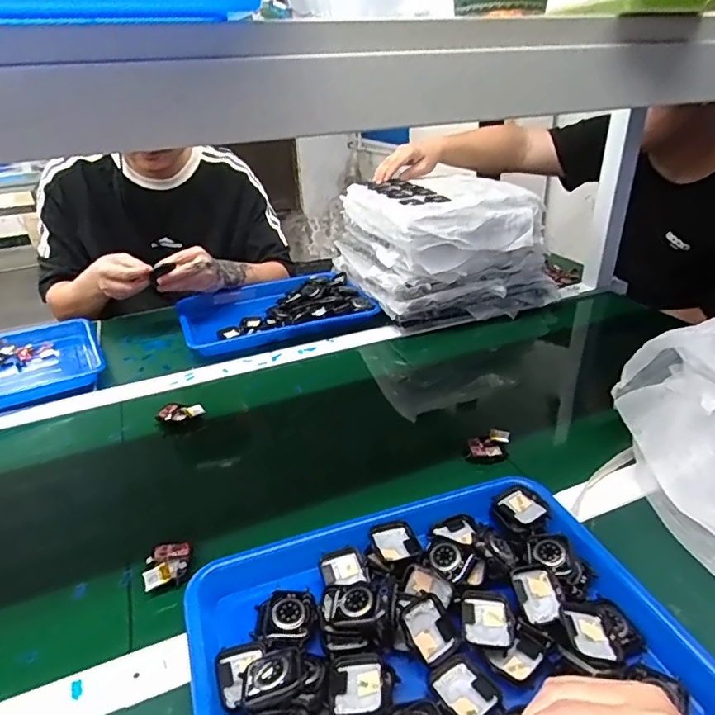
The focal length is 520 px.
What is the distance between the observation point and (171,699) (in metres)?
0.369

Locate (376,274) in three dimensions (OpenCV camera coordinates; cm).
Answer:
(3.2, -13.8, 87.1)

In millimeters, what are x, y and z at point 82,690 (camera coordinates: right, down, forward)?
(-197, 239, 377)

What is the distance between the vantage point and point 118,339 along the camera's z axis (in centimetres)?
88.3

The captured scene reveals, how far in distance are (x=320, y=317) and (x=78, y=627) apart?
531 mm

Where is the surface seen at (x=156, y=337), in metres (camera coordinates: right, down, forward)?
(-0.336, -0.034, 0.878)

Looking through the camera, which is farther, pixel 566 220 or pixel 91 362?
pixel 566 220

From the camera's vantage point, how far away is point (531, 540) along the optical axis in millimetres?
438

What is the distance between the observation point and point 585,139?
900 mm

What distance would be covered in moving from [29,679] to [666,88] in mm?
661

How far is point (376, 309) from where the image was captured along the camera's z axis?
2.857 ft

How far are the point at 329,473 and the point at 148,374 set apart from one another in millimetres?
1051

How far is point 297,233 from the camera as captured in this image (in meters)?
2.633

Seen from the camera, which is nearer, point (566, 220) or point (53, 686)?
point (53, 686)

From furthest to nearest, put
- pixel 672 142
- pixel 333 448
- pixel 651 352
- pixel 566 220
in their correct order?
pixel 333 448 > pixel 566 220 > pixel 672 142 > pixel 651 352

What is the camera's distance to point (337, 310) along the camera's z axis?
84.6 cm

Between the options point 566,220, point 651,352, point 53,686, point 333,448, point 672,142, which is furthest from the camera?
point 333,448

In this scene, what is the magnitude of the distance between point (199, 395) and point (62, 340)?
36.1 cm

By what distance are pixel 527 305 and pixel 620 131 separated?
0.293 meters

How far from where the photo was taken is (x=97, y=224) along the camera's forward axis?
3.340 feet

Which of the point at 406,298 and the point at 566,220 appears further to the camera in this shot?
the point at 566,220

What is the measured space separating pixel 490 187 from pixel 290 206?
1.952 metres

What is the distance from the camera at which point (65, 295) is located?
3.183ft
